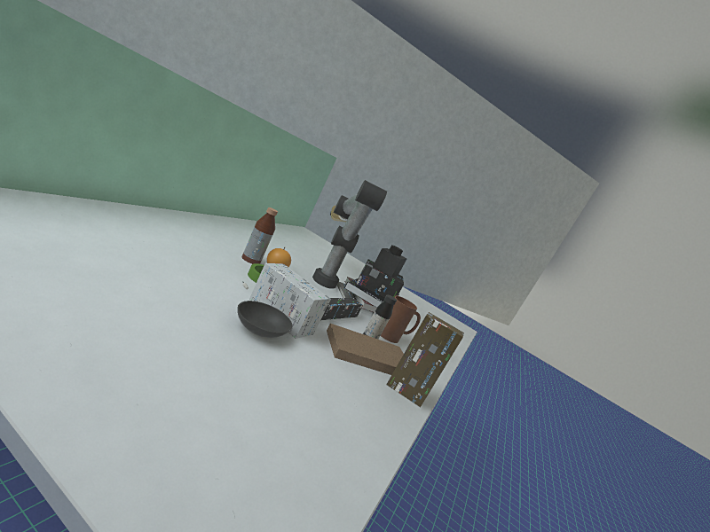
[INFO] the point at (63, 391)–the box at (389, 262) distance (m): 0.903
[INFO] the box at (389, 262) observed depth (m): 1.205
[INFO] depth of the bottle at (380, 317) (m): 0.955
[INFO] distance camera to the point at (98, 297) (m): 0.625
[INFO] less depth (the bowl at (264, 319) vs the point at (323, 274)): bowl at (264, 319)
